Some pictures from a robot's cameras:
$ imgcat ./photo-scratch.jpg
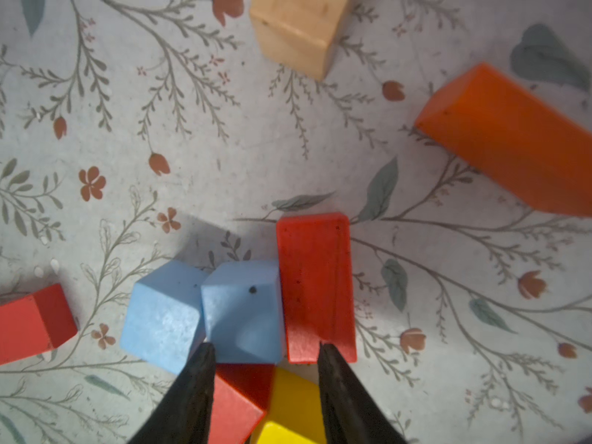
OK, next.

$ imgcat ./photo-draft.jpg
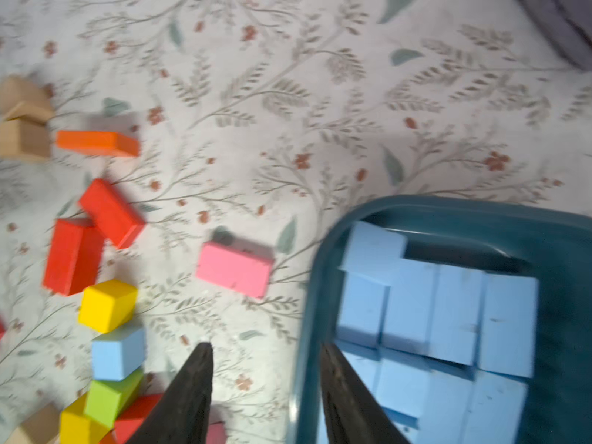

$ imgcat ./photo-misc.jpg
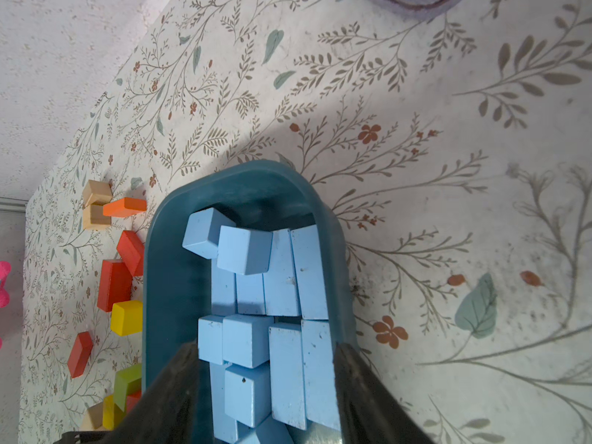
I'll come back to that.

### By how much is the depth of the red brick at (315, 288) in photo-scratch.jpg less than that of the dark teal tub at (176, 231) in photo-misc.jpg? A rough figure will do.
12 cm

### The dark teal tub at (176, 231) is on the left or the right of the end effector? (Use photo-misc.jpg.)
left

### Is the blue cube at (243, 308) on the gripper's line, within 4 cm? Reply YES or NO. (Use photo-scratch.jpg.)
YES

